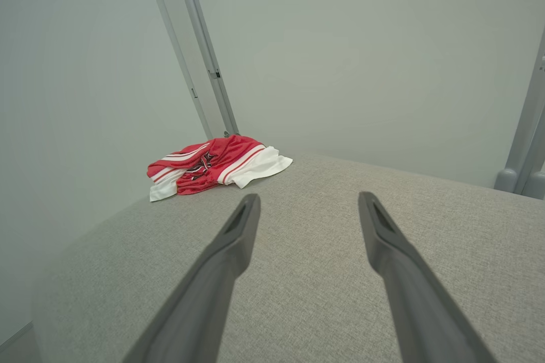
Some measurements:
wondering how long the garment is
Answer in mm. Answer in JSON. Answer: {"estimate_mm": 241}
Does the garment fit in 160 mm of space side to side? Answer in JSON. Answer: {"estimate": true}
